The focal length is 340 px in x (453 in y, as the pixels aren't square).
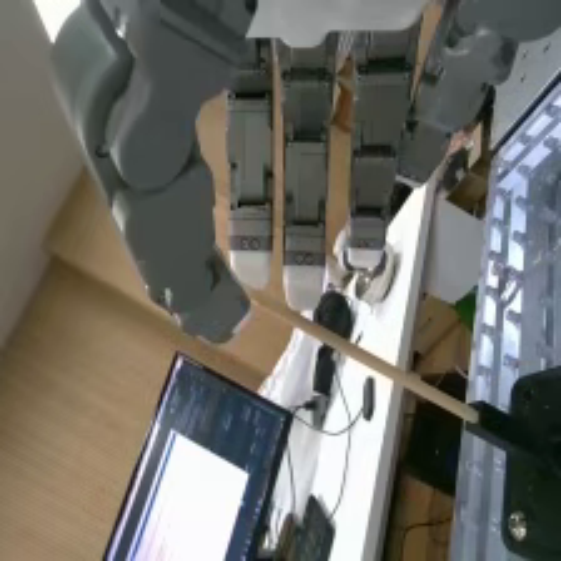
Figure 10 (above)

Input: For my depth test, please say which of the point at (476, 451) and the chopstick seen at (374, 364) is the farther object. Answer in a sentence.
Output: The point at (476, 451), it's more distant.
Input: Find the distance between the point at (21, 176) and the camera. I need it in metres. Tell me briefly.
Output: Approximately 2.11 m.
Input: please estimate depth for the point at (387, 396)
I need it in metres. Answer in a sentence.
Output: It's 0.56 m away.
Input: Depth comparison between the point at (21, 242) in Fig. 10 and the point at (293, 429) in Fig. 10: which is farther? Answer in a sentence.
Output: The point at (21, 242) in Fig. 10, it's more distant.
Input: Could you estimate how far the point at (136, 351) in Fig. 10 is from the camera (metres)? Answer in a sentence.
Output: I'd estimate 2.54 m.
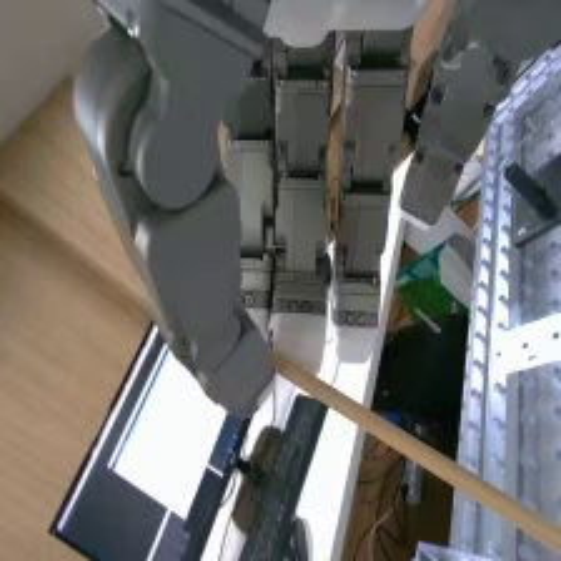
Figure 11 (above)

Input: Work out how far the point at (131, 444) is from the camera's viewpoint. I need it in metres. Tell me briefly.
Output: Maybe 0.84 m.
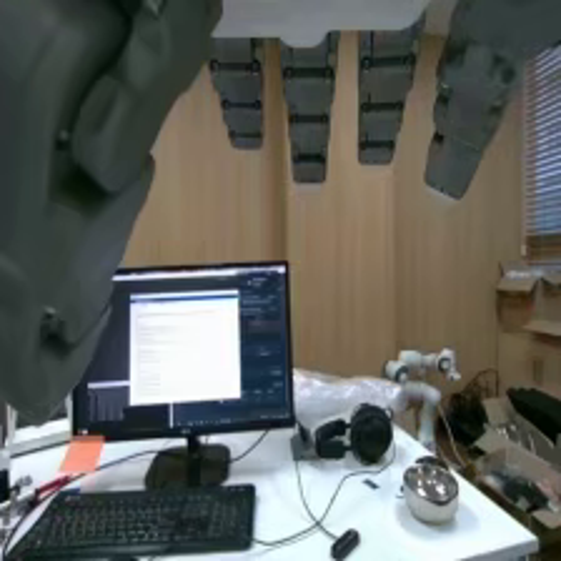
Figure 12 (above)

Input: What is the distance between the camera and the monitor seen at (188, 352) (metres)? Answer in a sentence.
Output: That's 0.89 m.
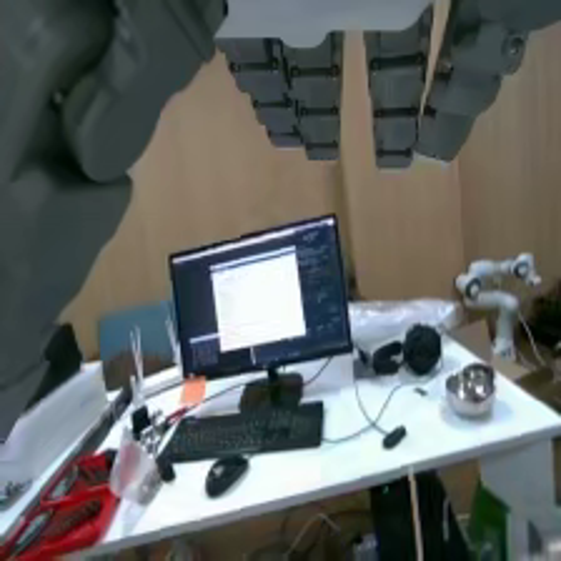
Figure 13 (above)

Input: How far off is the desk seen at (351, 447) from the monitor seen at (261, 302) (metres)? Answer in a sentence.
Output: That's roughly 0.44 m.
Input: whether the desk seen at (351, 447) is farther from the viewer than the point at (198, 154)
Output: No.
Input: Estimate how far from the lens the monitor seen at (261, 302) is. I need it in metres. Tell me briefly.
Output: 1.10 m or so.
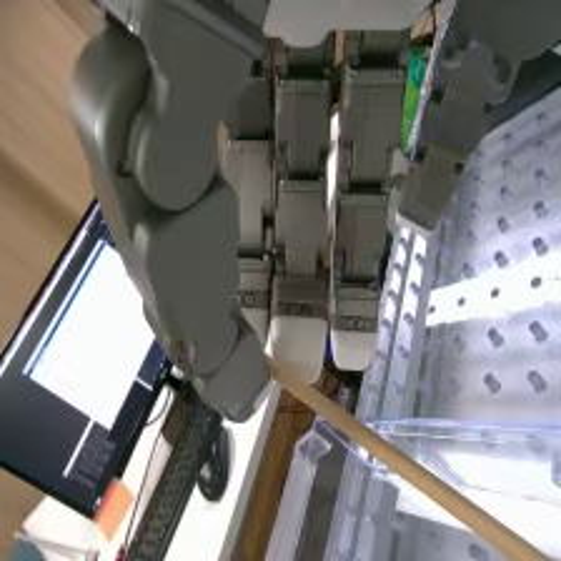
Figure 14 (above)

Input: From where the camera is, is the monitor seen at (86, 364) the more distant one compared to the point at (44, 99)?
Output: No.
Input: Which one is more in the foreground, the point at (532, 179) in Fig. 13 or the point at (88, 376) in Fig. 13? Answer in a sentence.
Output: The point at (88, 376) in Fig. 13 is the nearer one.
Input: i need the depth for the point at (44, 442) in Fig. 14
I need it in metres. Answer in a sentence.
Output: The depth is 0.75 m.
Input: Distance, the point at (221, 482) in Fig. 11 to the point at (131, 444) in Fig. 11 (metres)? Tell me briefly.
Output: Approximately 0.23 m.
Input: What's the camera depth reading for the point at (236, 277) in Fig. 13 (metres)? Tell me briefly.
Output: Somewhere near 1.11 m.
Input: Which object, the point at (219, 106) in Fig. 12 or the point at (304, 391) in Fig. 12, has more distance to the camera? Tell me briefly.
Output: the point at (219, 106) in Fig. 12
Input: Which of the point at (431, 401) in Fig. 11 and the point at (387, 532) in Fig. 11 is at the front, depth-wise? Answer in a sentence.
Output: The point at (431, 401) in Fig. 11 sits closer.
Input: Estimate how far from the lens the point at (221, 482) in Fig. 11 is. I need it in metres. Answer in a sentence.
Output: The point at (221, 482) in Fig. 11 sits about 0.85 m away.
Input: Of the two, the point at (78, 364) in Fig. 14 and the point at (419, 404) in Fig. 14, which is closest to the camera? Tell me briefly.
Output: The point at (419, 404) in Fig. 14, I think.
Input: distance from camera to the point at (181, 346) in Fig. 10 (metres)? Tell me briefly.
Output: Depth: 2.61 m.
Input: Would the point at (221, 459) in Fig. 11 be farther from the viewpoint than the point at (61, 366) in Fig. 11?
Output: No.
